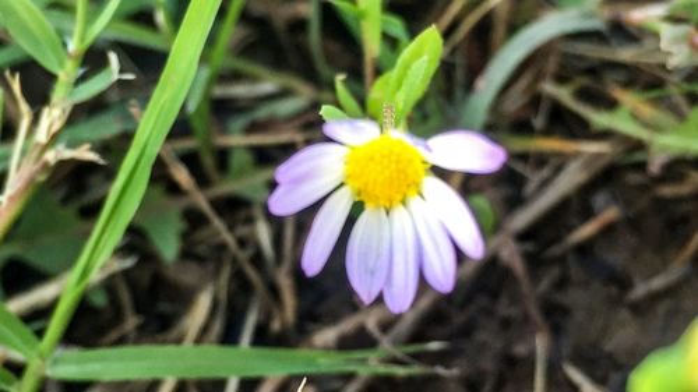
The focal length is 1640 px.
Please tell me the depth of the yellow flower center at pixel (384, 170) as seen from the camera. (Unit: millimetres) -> 143 mm.
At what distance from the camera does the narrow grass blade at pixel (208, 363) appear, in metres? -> 0.146 m.
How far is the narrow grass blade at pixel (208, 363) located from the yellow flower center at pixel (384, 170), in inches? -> 0.9 in.
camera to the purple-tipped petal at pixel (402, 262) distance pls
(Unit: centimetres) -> 14.4 cm.
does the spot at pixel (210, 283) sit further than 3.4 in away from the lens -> Yes.
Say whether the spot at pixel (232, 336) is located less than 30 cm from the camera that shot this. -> Yes.
